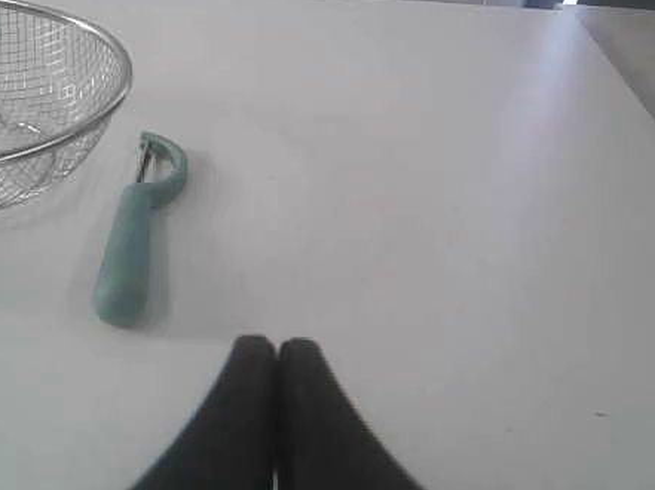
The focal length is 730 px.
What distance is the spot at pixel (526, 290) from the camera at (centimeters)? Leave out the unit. 38.2
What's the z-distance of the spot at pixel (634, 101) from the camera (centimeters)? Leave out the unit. 56.2
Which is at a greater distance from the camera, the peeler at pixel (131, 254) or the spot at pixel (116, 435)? peeler at pixel (131, 254)
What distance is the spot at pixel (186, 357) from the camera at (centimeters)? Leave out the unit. 32.6
